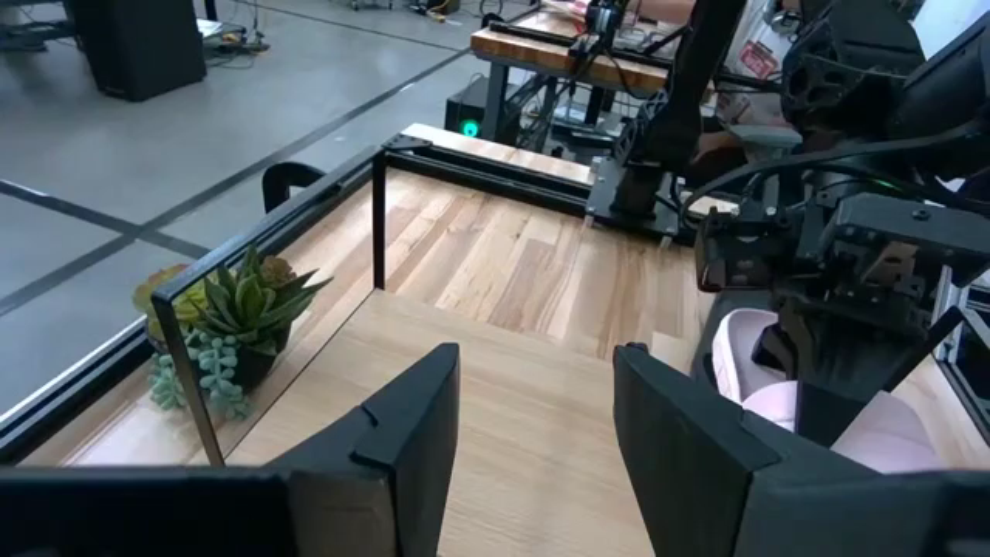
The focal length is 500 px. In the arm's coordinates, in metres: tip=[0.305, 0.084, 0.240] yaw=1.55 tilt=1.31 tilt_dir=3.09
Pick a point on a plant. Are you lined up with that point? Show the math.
Plant: pixel (259, 296)
Spot straight below the gripper: below the picture
Offset right in the picture ≈ -0.161 m
Offset up in the picture ≈ 0.203 m
Picture right, in the arm's axes = (cos(yaw), sin(yaw)) = (cos(1.55), sin(1.55)) = (0.021, 1.000)
Picture up, in the arm's axes = (-sin(yaw), cos(yaw)) = (-1.000, 0.021)
Move = offset right × picture right + offset up × picture up = -0.161 × (0.021, 1.000) + 0.203 × (-1.000, 0.021) = (-0.206, -0.157) m
Goal = tip + move = (0.305, 0.084) + (-0.206, -0.157) = (0.099, -0.073) m
Distance to move = √((-0.206)² + (-0.157)²) = 0.259 m
Lined up (within 0.02 m)? 0.259 ≥ 0.02, so no
